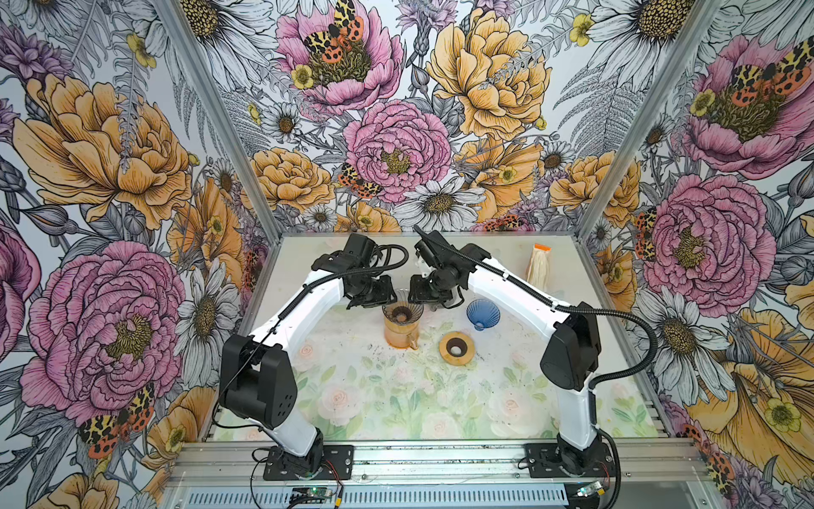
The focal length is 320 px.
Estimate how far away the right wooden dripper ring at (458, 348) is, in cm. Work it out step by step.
Edge pixels: (445, 336), (470, 361)
True size: about 9.8 cm
Apparent size = sqrt((470 - 445)^2 + (361 - 336)^2) = 35 px
Distance = focal length * true size / apparent size = 320 * 9.8 / 35 = 89.6 cm
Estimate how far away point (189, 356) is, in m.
0.80
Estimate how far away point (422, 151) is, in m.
1.02
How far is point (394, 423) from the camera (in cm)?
81.3
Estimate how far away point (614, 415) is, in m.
0.83
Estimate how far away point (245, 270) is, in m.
1.07
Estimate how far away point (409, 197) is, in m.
1.15
